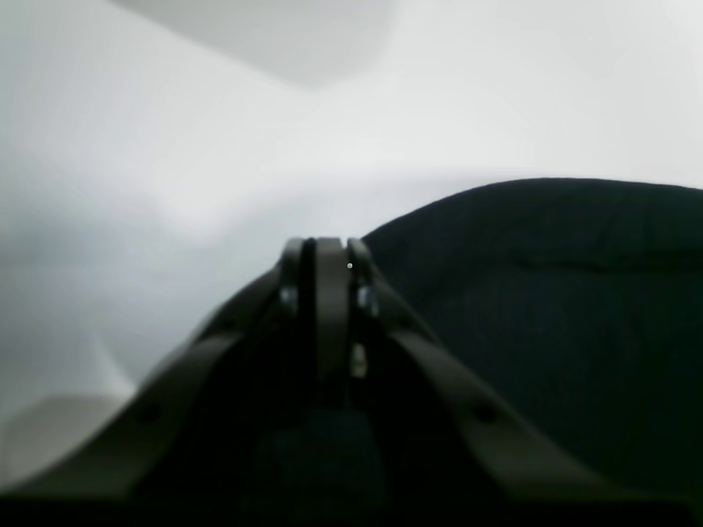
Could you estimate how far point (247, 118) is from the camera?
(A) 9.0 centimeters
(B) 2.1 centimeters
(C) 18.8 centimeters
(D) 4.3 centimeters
(C) 18.8 centimeters

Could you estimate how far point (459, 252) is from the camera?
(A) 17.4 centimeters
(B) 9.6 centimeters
(A) 17.4 centimeters

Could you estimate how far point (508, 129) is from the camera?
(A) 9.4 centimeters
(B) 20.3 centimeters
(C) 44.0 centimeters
(B) 20.3 centimeters

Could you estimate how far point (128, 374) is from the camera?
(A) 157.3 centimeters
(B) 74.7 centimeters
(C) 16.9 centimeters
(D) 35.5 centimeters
(C) 16.9 centimeters

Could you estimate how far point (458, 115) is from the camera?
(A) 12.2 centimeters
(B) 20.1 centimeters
(B) 20.1 centimeters

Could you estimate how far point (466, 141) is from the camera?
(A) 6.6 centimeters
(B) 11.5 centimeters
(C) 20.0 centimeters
(C) 20.0 centimeters

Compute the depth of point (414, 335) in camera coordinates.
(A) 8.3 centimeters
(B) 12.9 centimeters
(A) 8.3 centimeters

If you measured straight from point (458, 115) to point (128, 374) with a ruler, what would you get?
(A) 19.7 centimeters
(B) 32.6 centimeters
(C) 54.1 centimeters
(A) 19.7 centimeters

